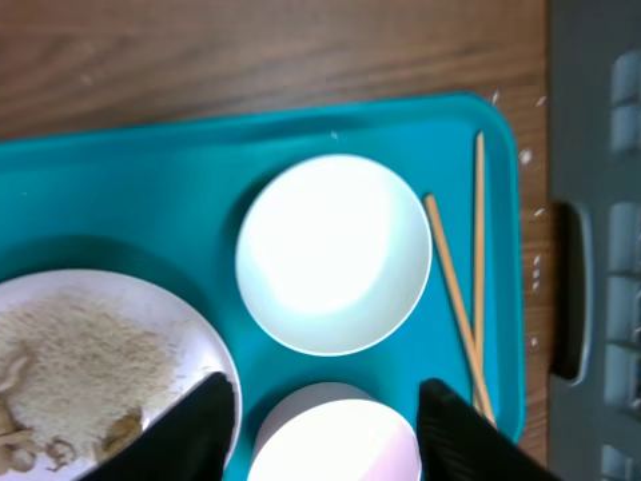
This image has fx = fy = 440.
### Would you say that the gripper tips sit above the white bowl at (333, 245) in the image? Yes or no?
No.

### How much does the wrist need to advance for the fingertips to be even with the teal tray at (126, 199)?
Still 17.3 centimeters.

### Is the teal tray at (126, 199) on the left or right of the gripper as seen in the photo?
Left.

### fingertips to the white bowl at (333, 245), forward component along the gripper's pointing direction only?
Still 19.6 centimeters.

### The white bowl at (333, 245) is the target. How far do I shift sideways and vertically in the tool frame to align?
It's 0.5 centimeters to the right and 6.1 centimeters down.

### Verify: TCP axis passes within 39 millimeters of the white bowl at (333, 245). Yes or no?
no

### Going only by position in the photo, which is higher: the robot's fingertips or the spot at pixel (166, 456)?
The robot's fingertips are higher in the photo.

